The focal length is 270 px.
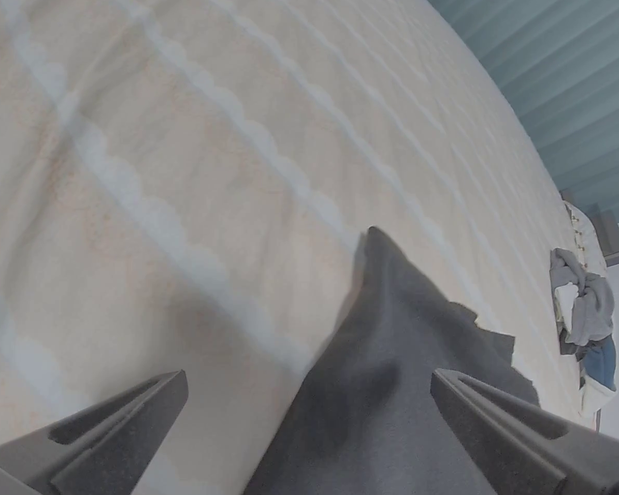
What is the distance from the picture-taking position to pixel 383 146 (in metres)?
0.213

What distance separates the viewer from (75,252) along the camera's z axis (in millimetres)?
83

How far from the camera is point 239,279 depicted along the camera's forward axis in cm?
11.8

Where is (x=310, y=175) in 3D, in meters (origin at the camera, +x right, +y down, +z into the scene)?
(0.000, -0.044, 0.161)

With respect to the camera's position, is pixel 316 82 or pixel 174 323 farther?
pixel 316 82

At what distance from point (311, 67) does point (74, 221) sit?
0.665ft

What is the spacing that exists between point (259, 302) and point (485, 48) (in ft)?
5.135

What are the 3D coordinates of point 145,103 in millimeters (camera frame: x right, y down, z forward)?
(-85, -75, 115)

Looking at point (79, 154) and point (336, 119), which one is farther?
point (336, 119)

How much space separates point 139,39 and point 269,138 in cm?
10.7

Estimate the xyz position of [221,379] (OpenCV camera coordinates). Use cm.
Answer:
(-3.6, 5.4, 10.1)

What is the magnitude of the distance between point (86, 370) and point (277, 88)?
0.191 meters

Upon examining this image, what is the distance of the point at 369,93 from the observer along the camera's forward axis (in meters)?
0.230

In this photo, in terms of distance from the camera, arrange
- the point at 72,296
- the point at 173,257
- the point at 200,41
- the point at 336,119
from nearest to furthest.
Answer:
the point at 72,296 → the point at 173,257 → the point at 200,41 → the point at 336,119

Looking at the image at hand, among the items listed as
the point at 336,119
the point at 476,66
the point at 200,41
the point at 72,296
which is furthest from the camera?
the point at 476,66

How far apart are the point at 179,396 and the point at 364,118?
0.227 metres

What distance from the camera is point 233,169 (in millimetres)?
134

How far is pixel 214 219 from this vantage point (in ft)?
0.394

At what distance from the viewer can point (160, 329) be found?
94mm

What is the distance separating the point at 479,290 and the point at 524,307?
151 millimetres

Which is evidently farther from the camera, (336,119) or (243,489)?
(336,119)

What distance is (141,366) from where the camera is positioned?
8.6cm

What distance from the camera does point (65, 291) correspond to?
0.253 ft
